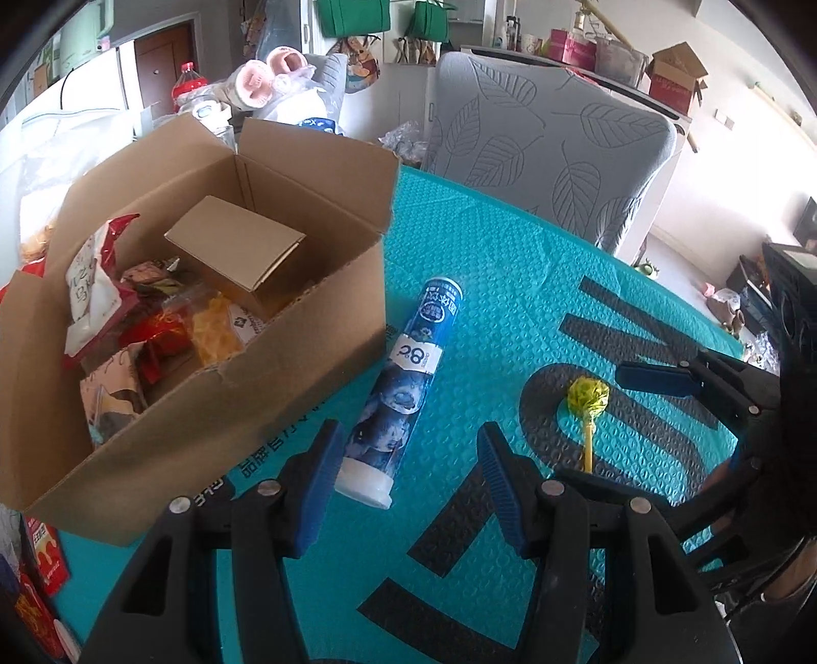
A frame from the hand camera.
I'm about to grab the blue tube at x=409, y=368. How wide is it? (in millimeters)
Close to 26 millimeters.

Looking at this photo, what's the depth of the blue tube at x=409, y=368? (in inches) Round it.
The depth is 6 inches.

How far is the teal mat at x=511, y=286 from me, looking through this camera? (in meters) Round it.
The teal mat at x=511, y=286 sits about 0.24 meters away.

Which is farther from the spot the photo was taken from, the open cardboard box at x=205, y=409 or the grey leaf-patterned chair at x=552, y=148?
The grey leaf-patterned chair is deeper.

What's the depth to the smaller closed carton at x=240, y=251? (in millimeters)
Approximately 148 millimeters.

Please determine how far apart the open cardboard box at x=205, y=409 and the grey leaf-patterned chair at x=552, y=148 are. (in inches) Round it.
Estimated: 22 inches.

